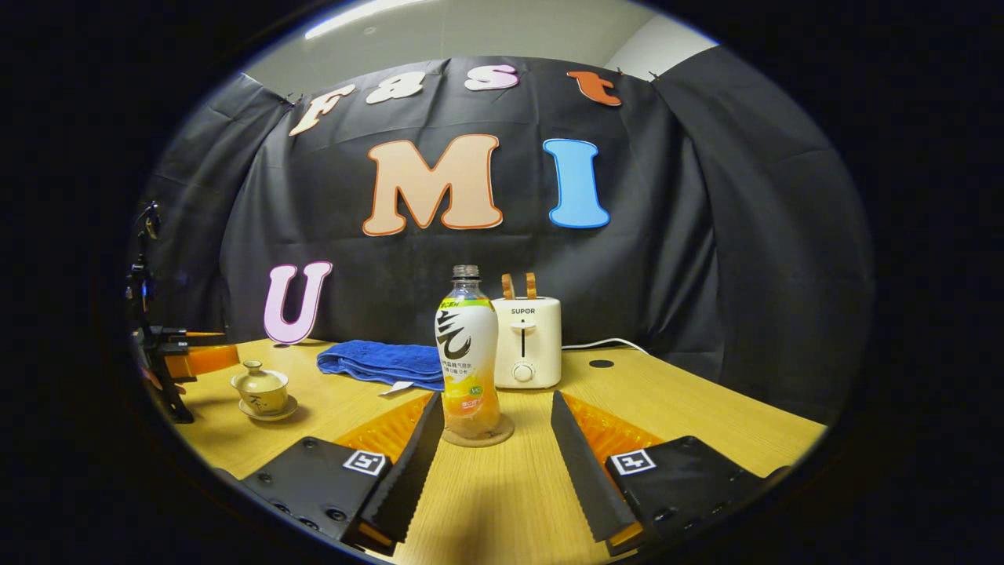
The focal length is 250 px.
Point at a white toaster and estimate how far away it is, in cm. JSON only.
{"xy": [528, 354], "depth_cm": 39.1}
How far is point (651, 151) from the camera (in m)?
0.577
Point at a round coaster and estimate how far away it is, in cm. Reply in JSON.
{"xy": [496, 436], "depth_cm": 24.8}
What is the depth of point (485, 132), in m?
0.630
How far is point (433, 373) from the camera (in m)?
0.408
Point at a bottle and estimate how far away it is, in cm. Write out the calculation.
Pixel: (465, 315)
Edge pixels: (438, 353), (495, 351)
Size in the image = sqrt((495 - 438)^2 + (353 - 351)^2) = 57 px
Actual size ≈ 5.6 cm
Distance from the camera = focal length * actual size / size in the image = 250 * 5.6 / 57 = 24.6 cm
